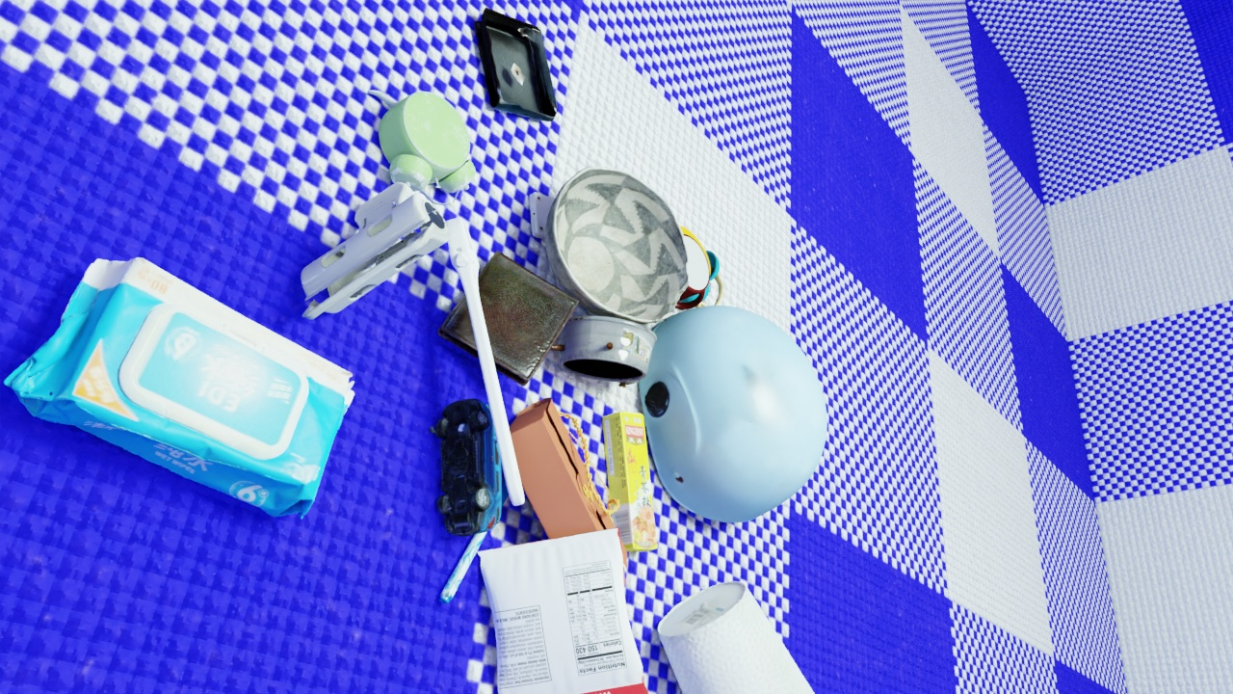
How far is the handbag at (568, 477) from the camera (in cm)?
84.6
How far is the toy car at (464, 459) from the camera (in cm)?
77.9
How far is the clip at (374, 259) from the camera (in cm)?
73.3
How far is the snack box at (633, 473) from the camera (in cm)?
94.8
